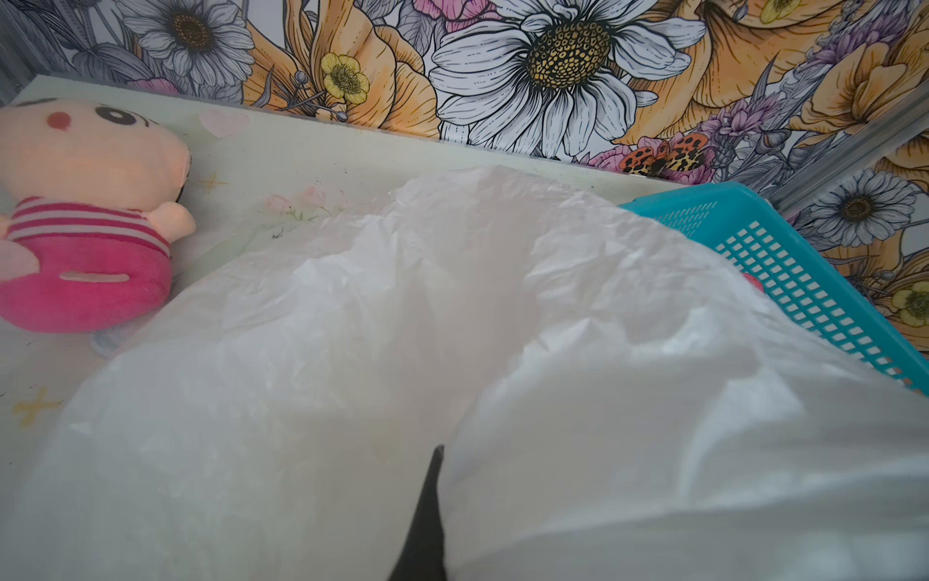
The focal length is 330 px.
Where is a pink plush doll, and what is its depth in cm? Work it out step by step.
Pixel: (95, 166)
Edges: (97, 103), (97, 329)
Size in pixels = 329 − 103 = 226 px
Actual size ≈ 16.6 cm
Distance = focal length × actual size / size in pixels = 330 × 16.6 / 226 = 24.2 cm
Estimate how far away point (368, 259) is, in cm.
15.0
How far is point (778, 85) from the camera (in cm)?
47.6
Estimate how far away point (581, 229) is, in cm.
11.3
